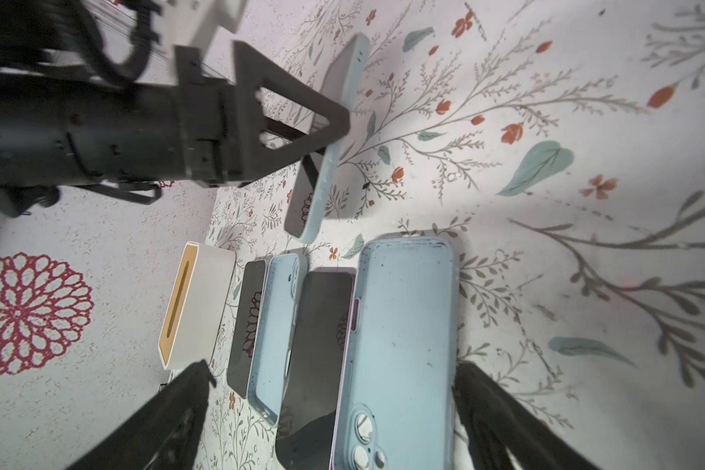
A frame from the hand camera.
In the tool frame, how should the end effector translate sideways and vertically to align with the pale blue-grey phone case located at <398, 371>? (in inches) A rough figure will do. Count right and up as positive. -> [2, -2]
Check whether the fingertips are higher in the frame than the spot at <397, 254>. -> no
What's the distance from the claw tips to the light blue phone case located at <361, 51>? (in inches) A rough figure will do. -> 7
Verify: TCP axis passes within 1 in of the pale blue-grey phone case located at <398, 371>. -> no
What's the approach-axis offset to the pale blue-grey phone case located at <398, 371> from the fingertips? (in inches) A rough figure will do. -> 2
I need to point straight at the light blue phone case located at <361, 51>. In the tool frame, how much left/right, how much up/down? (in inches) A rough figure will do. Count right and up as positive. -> [1, 4]
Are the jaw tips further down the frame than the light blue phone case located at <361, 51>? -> yes
